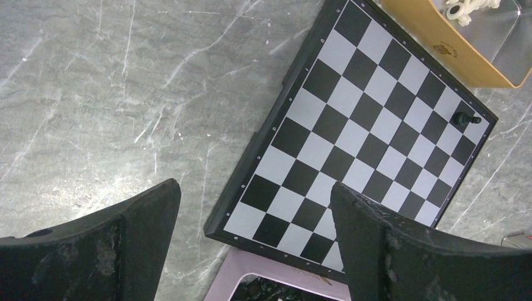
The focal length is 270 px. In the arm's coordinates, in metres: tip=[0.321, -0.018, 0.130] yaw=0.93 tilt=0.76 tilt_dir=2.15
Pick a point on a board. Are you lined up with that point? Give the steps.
Board: pixel (359, 130)
Going straight down, the gripper lands at: (220, 147)
Gap right in the picture ≈ 0.146 m
Gap up in the picture ≈ 0.015 m
Picture right, in the arm's axes = (cos(yaw), sin(yaw)) = (cos(0.93), sin(0.93)) = (0.598, 0.802)
Picture up, in the arm's axes = (-sin(yaw), cos(yaw)) = (-0.802, 0.598)
Move = gap right × picture right + gap up × picture up = 0.146 × (0.598, 0.802) + 0.015 × (-0.802, 0.598) = (0.075, 0.126) m
Goal = tip + move = (0.321, -0.018) + (0.075, 0.126) = (0.396, 0.108) m
Distance to move = √(0.075² + 0.126²) = 0.147 m
Lined up (within 0.02 m)? 0.147 ≥ 0.02, so no
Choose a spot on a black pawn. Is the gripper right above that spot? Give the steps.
Black pawn: pixel (462, 118)
Going straight down, the gripper lands at: (220, 147)
Gap right in the picture ≈ 0.288 m
Gap up in the picture ≈ 0.027 m
Picture right, in the arm's axes = (cos(yaw), sin(yaw)) = (cos(0.93), sin(0.93)) = (0.598, 0.802)
Picture up, in the arm's axes = (-sin(yaw), cos(yaw)) = (-0.802, 0.598)
Move = gap right × picture right + gap up × picture up = 0.288 × (0.598, 0.802) + 0.027 × (-0.802, 0.598) = (0.151, 0.247) m
Goal = tip + move = (0.321, -0.018) + (0.151, 0.247) = (0.472, 0.229) m
Distance to move = √(0.151² + 0.247²) = 0.289 m
Lined up (within 0.02 m)? 0.289 ≥ 0.02, so no
